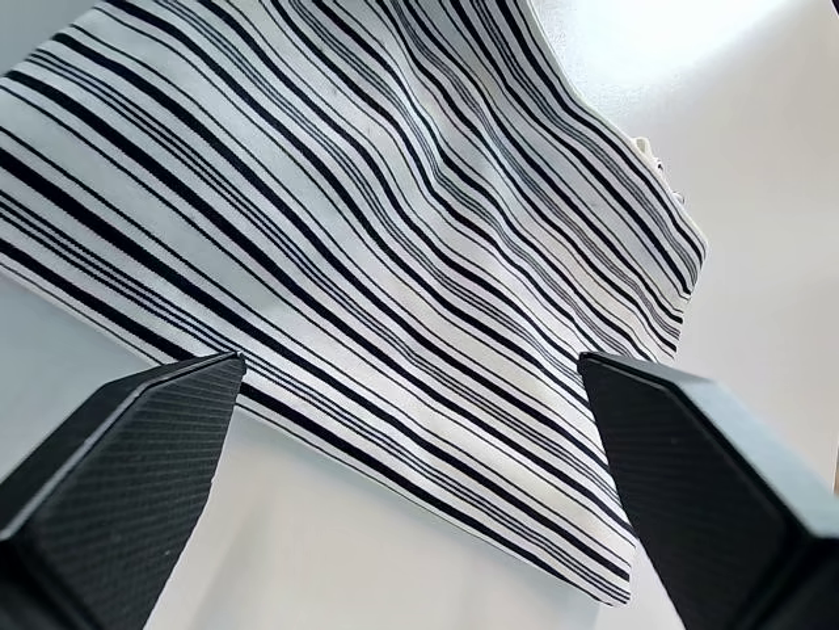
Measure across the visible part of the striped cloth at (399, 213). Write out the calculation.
True span ≈ 27.8 cm
Opposite edges: (59, 31), (668, 357)
Span in pixels = sqrt((668 - 59)^2 + (357 - 31)^2) = 691 px
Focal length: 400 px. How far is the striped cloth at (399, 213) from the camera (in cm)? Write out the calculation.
Depth = focal length * true span / span in pixels = 400 * 27.8 / 691 = 16.1 cm
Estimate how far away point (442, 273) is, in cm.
15.9
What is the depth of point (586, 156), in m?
0.195
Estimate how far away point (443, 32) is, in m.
0.166
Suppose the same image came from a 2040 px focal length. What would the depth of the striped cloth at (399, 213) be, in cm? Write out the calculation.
Depth = focal length * true span / span in pixels = 2040 * 27.8 / 691 = 82.1 cm
